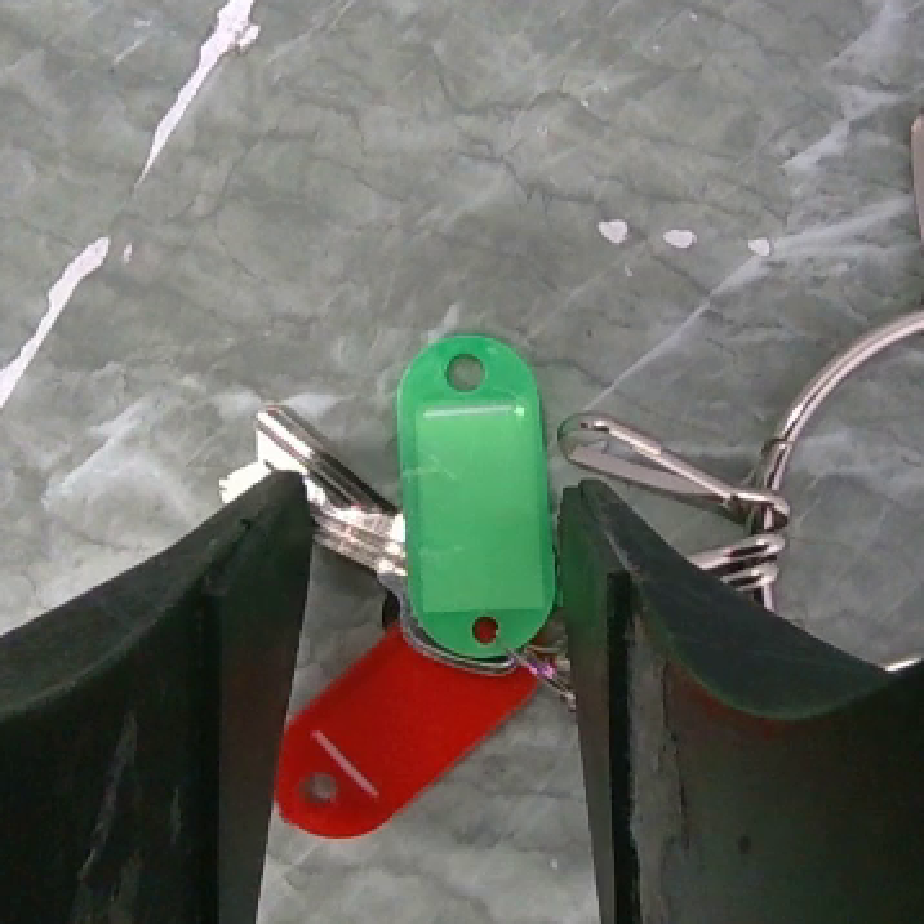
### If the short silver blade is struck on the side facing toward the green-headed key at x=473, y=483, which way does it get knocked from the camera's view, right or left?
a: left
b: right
a

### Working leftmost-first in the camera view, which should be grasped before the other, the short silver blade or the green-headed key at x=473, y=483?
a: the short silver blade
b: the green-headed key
a

